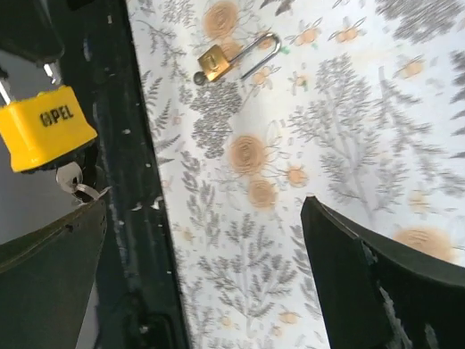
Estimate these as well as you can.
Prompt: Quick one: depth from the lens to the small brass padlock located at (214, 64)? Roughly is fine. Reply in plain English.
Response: Along the camera's viewing axis, the small brass padlock located at (214, 64) is 36 cm out.

